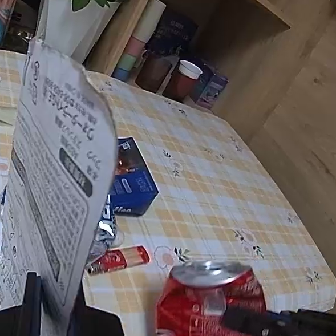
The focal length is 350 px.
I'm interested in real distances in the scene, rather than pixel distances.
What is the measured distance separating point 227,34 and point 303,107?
333 millimetres

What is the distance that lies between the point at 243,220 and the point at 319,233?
371mm

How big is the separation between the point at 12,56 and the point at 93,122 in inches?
25.28

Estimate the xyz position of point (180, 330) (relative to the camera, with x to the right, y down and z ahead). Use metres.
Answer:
(0.017, 0.132, 0.270)

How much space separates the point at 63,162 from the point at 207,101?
1.015m

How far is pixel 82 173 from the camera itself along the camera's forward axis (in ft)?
0.282

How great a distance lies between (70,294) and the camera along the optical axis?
0.301 ft

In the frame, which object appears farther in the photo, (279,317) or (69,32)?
(69,32)

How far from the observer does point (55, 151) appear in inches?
3.86

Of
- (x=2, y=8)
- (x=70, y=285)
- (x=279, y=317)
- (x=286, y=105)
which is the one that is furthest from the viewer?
(x=286, y=105)

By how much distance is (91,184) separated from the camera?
0.083m

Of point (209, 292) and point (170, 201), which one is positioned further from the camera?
point (170, 201)

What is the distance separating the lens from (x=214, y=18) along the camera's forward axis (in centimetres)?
113.0

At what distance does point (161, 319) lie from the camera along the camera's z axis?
11.03 inches

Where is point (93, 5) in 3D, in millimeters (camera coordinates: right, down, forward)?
(-134, -340, 667)

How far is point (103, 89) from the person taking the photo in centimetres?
70.6

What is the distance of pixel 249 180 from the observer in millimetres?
780
